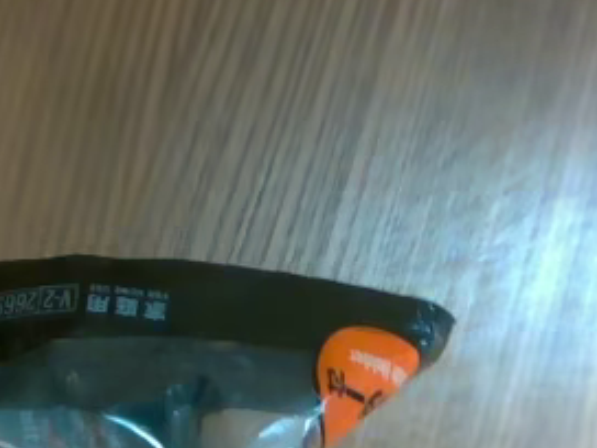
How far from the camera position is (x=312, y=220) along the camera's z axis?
16.3cm

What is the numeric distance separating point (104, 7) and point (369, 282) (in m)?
0.085

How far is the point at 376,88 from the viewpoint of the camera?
6.87 inches

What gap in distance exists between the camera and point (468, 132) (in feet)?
0.598

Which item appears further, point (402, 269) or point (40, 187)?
point (402, 269)

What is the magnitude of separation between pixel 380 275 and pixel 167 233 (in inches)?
1.98

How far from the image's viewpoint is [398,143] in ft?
0.572

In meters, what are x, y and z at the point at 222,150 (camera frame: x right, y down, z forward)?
(-0.017, -0.016, 0.157)

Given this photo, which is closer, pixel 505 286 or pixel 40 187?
pixel 40 187

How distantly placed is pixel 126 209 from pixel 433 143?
0.250ft

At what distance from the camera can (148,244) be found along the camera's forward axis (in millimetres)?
148

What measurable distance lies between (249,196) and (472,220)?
0.185ft

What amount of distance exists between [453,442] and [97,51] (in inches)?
4.65

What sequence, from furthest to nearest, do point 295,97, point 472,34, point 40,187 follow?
point 472,34 > point 295,97 > point 40,187

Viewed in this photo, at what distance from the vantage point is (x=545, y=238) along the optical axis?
186 millimetres

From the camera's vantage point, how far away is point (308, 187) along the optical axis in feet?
0.538

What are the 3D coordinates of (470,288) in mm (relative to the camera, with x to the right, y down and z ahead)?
(39, 15, 176)

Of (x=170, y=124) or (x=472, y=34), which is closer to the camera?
(x=170, y=124)

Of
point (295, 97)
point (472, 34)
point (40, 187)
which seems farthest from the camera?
point (472, 34)

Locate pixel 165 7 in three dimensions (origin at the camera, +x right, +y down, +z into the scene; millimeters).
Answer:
(-30, -48, 157)

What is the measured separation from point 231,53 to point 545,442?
11.7 centimetres

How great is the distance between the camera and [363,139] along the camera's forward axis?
0.171m

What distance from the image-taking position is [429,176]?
17.6cm
